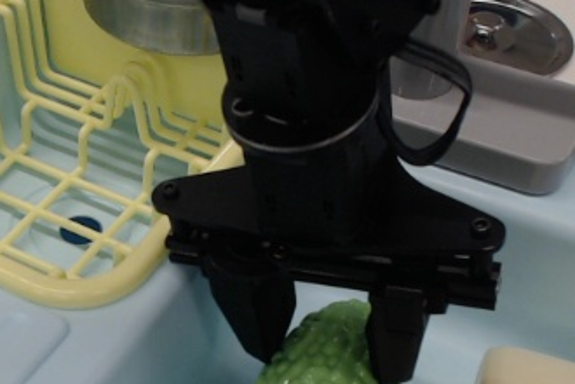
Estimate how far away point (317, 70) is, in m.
0.249
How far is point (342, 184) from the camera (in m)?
0.277
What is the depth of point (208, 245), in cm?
33.2
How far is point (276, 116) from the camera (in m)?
0.267
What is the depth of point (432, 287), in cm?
29.6
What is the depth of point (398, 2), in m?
0.251
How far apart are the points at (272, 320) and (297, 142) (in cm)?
10.0
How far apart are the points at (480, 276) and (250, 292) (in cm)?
6.8
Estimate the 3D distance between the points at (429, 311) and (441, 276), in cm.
1.1
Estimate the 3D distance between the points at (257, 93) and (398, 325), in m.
0.086
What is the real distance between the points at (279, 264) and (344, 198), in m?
0.047
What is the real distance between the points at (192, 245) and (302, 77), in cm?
9.4
